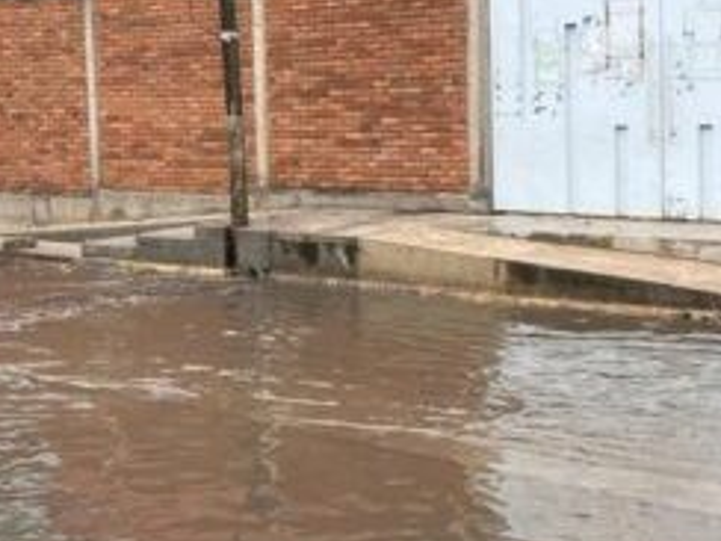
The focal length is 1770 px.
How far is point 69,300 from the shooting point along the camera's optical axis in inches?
571

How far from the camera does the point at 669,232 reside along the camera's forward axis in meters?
14.5

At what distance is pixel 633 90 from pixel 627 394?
6.19m

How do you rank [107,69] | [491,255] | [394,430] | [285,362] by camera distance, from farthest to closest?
[107,69]
[491,255]
[285,362]
[394,430]

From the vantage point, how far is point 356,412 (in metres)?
9.46

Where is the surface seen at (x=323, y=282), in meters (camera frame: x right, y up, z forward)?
(-0.32, -0.10, 15.12)

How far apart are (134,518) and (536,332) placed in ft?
17.0

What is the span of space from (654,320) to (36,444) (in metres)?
5.08

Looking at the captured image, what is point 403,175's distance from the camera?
17.4 m

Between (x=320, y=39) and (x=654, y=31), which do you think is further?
(x=320, y=39)

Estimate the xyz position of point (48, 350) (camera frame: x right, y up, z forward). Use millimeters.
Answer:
(-2115, -541, 11913)

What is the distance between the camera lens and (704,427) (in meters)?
8.88

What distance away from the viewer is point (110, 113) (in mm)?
20830

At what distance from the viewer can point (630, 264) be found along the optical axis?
13490 mm

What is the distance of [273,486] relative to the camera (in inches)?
308

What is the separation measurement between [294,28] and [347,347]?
7.26 m

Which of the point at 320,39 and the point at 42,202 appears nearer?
the point at 320,39

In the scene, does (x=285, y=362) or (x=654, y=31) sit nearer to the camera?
(x=285, y=362)

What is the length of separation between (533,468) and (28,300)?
24.5 ft

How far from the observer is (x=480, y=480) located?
7860mm

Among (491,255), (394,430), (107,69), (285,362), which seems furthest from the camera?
(107,69)

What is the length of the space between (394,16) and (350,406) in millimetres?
8297

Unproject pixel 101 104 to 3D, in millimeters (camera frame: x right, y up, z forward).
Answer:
(-3075, 1969, 20949)
